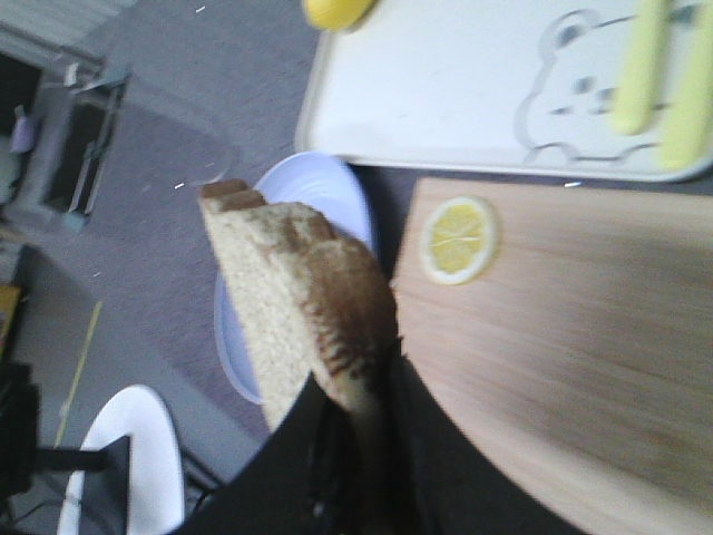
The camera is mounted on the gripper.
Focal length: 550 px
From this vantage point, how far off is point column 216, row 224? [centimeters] Approx. 15.9 cm
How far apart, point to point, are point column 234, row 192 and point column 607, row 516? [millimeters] Approx. 217 mm
